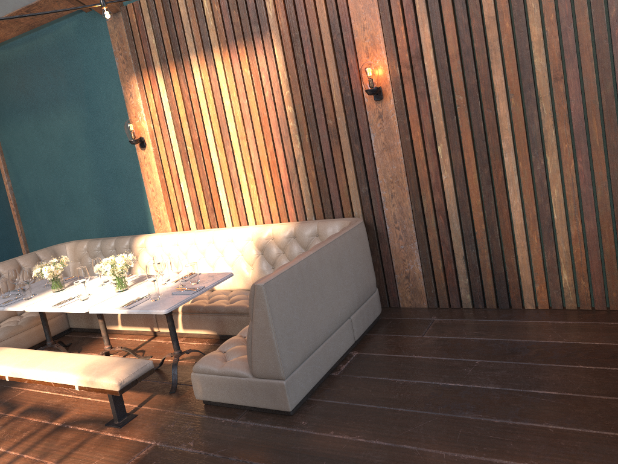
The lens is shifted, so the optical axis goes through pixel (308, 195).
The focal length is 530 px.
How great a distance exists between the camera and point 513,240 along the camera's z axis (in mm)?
4099

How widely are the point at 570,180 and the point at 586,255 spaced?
0.58 m

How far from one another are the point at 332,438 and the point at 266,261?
2.17 m

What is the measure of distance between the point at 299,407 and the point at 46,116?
5.03 metres

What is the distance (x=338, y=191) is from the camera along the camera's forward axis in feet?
15.5

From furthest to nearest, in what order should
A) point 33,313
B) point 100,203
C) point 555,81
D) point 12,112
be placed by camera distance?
point 12,112, point 100,203, point 33,313, point 555,81

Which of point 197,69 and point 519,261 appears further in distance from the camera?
point 197,69

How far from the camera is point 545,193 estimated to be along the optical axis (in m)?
3.89

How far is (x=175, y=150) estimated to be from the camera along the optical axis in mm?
5535

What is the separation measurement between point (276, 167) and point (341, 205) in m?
0.73

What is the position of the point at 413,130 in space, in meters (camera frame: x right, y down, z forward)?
(0.84, -0.53, 4.27)

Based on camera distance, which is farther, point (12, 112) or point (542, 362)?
point (12, 112)

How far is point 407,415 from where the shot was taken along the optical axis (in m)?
3.02

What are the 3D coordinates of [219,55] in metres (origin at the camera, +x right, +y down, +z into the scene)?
(-0.84, -1.32, 5.02)

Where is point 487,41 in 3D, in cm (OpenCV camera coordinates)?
(130, -111, 387)

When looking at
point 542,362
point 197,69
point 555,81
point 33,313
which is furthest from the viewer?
point 33,313

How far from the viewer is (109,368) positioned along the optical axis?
137 inches

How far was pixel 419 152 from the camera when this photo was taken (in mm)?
4282

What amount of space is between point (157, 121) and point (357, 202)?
7.75ft

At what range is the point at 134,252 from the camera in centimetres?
581

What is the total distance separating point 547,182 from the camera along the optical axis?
3.93 m

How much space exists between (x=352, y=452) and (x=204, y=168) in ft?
10.9

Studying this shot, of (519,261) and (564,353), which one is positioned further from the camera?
(519,261)
